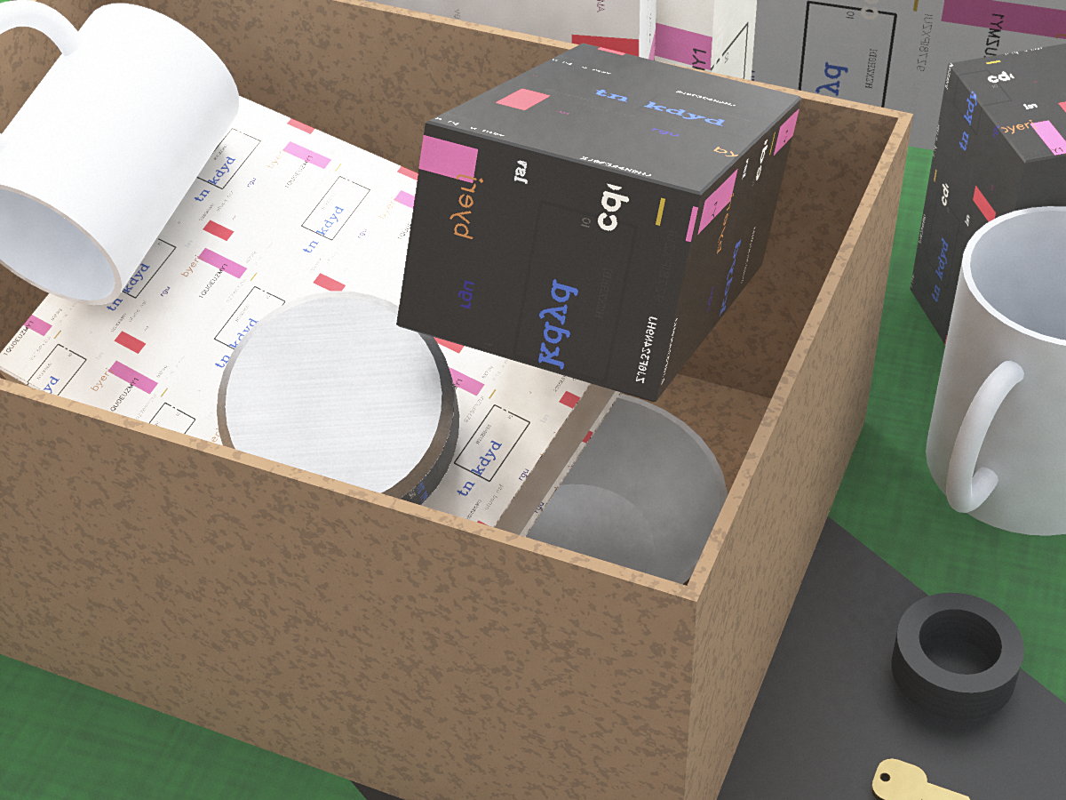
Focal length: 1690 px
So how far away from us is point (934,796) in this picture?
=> 63.2 cm
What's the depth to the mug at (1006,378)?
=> 65.9 cm
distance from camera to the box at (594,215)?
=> 52.2 cm
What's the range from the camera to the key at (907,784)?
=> 63.6 cm
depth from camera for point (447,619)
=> 54.7 cm
